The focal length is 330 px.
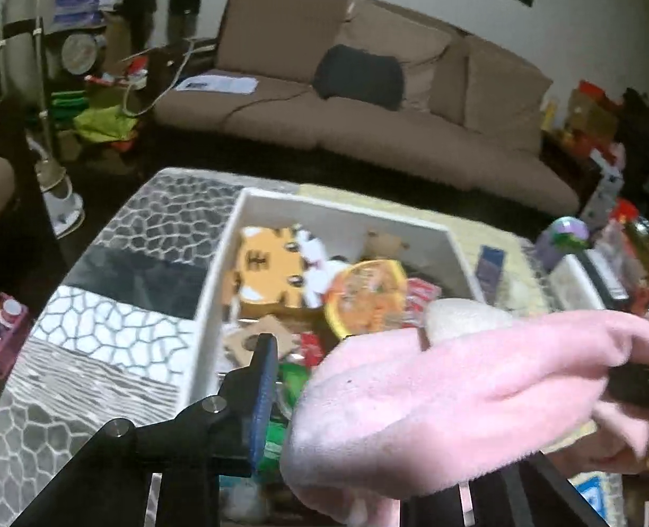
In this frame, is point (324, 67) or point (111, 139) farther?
point (324, 67)

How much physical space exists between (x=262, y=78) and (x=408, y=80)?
714 millimetres

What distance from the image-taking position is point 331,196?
67.0 cm

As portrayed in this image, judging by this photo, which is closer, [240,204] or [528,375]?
[528,375]

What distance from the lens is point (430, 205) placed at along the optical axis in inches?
48.73

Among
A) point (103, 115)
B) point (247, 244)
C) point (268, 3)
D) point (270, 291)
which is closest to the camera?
point (270, 291)

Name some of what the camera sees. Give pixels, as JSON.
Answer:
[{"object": "towel", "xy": [450, 398]}]

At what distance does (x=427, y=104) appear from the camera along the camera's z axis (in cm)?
149.9

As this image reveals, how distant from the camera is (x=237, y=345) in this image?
13.25 inches

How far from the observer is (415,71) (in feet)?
4.503

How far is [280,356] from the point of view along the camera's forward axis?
325 millimetres

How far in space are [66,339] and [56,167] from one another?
1.038 m

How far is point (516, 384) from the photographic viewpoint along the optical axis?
2.53 inches

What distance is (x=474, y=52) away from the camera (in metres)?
1.339

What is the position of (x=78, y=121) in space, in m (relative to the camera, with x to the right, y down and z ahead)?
(-1.112, -0.644, 1.062)

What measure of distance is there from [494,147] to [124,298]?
64.38 inches

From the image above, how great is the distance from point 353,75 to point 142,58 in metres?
0.971

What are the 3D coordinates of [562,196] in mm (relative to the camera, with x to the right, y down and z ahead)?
(1131, -307, 1218)
